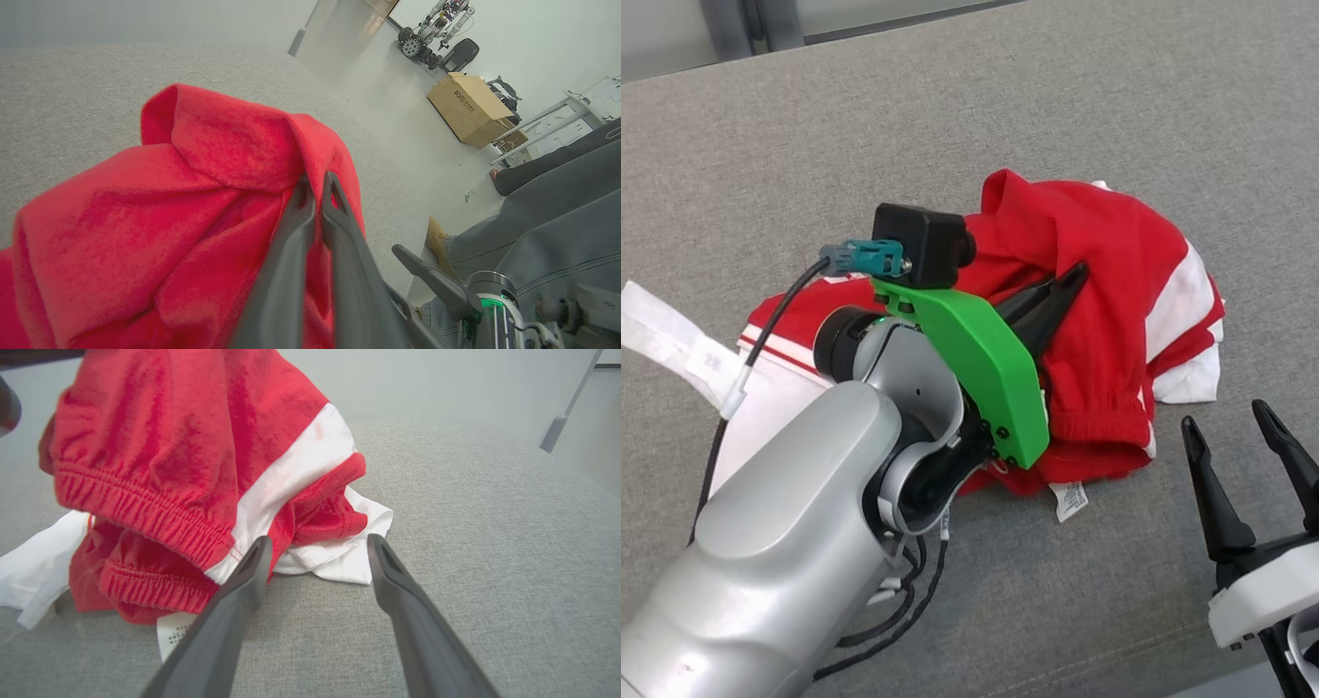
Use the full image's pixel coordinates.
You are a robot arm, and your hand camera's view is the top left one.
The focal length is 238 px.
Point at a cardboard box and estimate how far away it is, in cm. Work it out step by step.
Pixel: (465, 109)
Edges: (444, 78), (497, 137)
Span in pixels = sqrt((497 - 444)^2 + (137 - 78)^2) = 79 px
Physical span: about 71.9 cm
Depth = focal length * physical span / span in pixels = 238 * 71.9 / 79 = 216.6 cm
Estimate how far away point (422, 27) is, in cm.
314.2
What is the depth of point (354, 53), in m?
2.208
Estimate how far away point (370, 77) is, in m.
2.032
